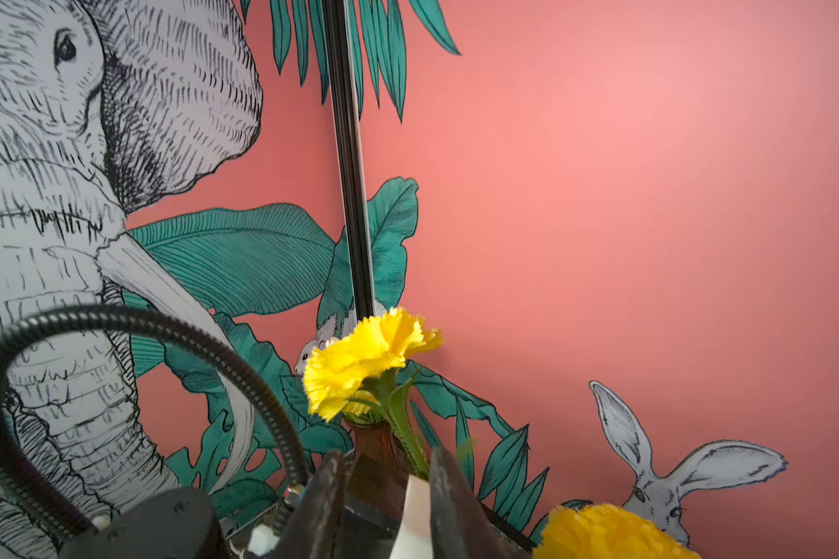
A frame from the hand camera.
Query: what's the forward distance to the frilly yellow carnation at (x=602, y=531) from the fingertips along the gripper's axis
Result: 1.2 inches
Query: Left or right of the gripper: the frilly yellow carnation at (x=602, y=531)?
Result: right
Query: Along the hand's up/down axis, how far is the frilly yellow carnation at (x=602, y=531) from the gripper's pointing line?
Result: 3.6 inches down
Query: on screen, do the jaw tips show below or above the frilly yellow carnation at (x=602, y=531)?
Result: above
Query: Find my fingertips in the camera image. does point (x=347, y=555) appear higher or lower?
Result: lower
